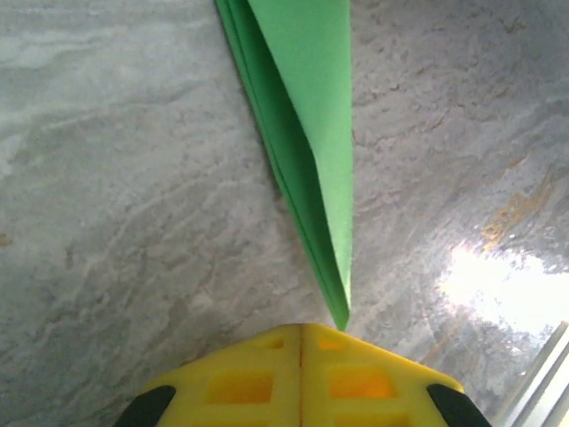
> How far apart are the jaw tips and the green sheet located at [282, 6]?
1: 2 cm
2: 7 cm
3: 5 cm
4: 3 cm
2
